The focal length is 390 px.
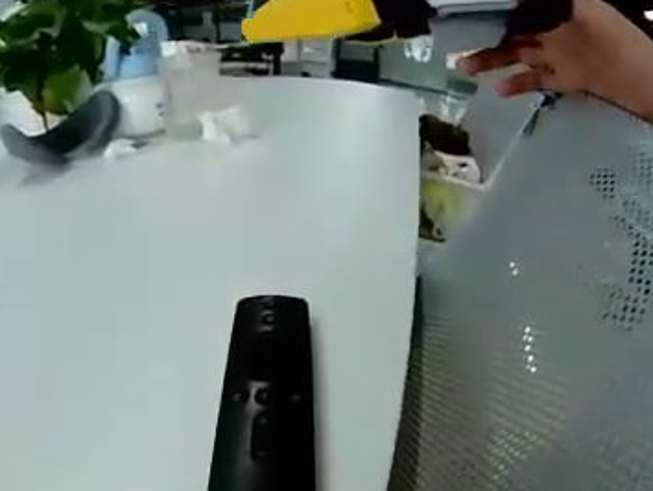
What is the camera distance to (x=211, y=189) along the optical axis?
350mm

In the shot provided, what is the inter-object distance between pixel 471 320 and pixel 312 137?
1.308 feet

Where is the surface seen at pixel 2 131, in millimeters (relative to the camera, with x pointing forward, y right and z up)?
(370, -402, 185)

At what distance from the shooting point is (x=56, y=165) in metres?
0.42

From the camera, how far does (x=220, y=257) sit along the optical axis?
0.820 ft

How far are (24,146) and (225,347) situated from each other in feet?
1.35

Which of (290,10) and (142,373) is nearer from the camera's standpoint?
(290,10)

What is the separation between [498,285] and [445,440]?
84mm

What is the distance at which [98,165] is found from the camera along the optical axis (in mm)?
427

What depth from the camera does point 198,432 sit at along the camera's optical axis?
0.449 feet

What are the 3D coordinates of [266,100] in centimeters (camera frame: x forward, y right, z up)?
(79.8, -11.5, 31.8)

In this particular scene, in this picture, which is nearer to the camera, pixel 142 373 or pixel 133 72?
pixel 142 373

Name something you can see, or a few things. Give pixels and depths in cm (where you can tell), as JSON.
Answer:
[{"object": "white perforated mesh panel", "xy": [609, 425]}, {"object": "glossy white table", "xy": [21, 333], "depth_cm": 17.2}]

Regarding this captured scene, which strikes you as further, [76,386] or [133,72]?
[133,72]

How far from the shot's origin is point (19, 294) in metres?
0.20

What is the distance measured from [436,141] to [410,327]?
976 mm

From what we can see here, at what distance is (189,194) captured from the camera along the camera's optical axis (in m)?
0.34

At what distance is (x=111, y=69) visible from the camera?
0.47 m
